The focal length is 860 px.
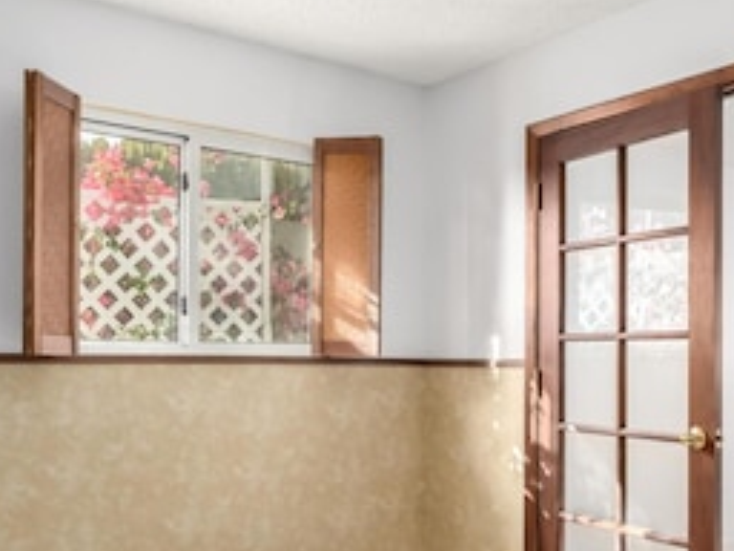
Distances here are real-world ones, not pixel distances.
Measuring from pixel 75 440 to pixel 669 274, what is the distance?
224 cm

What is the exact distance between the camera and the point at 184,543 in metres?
3.36

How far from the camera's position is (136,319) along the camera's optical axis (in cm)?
347

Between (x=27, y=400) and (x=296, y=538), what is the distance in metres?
1.30

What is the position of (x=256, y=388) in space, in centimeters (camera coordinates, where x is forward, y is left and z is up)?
(363, 47, -49)

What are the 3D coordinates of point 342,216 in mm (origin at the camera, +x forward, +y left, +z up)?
(3904, 109, 250)

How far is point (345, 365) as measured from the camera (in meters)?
3.90

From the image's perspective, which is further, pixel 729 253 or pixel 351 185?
pixel 729 253

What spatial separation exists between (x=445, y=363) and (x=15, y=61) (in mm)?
2175

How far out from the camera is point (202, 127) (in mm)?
3657

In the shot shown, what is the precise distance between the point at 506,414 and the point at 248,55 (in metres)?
1.89

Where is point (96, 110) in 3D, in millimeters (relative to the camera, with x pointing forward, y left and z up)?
(3383, 1037, 618)

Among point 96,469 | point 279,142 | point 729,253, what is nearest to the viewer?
point 96,469

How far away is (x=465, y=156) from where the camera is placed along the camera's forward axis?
4.06 metres

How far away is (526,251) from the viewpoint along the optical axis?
3.64 metres

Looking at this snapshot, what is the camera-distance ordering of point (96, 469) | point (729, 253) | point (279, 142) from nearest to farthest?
point (96, 469)
point (279, 142)
point (729, 253)

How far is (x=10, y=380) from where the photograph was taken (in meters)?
3.02

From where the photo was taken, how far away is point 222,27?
3617mm

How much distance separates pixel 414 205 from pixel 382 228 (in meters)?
0.25

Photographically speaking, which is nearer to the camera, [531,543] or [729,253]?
[531,543]

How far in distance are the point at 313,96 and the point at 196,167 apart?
2.21 feet

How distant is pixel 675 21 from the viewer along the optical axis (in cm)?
318

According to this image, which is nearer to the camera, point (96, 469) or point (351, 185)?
point (96, 469)
